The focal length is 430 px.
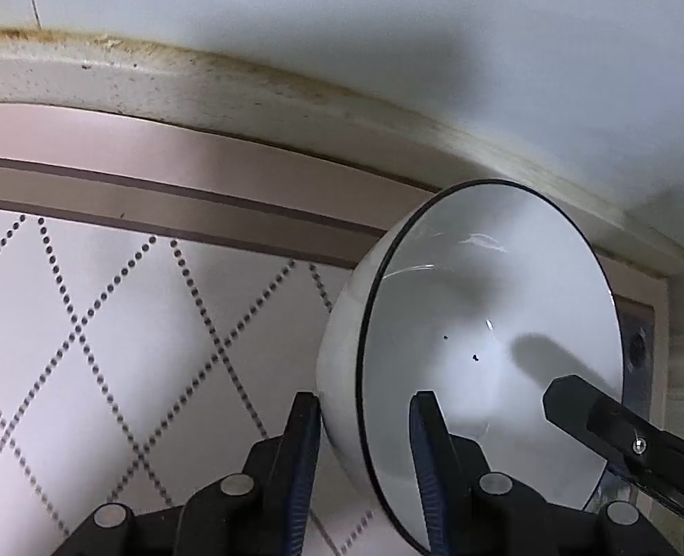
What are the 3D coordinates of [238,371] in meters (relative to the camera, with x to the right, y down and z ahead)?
(-0.051, 0.045, 0.200)

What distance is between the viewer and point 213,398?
0.193 meters

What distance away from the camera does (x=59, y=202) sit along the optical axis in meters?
0.173

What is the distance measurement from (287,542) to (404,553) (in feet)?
0.658

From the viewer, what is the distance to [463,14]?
5.47 inches

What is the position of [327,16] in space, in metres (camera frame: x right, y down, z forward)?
(-0.007, -0.107, 0.151)

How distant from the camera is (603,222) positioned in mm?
284

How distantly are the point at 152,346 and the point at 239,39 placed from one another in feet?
0.482

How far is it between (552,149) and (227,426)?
0.240 m

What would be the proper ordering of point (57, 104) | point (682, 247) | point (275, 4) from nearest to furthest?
point (275, 4) < point (57, 104) < point (682, 247)

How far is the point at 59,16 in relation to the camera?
0.136 metres

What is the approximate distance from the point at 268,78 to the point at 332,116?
0.126ft

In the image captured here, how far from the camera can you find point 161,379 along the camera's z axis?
0.604 ft

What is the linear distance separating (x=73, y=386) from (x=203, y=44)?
169 millimetres

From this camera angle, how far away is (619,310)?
1.053 feet

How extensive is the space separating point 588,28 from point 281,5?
0.405ft

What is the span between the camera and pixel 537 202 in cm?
14.2

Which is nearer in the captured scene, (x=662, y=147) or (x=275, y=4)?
(x=275, y=4)

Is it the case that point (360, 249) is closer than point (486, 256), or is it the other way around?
point (486, 256)

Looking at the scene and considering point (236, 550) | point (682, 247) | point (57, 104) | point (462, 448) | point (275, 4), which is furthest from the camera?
point (682, 247)

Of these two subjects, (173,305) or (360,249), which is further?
(360,249)

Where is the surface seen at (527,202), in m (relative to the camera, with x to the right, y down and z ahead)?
(0.067, -0.028, 0.143)

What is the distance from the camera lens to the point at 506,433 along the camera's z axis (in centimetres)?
15.9
